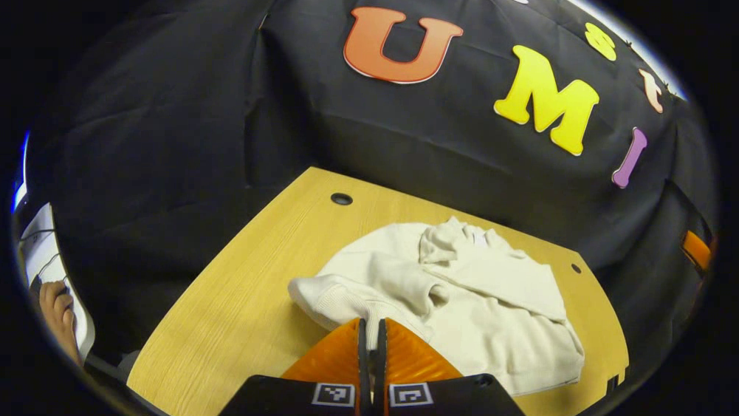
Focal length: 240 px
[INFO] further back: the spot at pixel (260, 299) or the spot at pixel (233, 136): the spot at pixel (233, 136)
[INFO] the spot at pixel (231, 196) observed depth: 71.0 centimeters
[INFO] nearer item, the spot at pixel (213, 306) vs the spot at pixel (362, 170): the spot at pixel (213, 306)
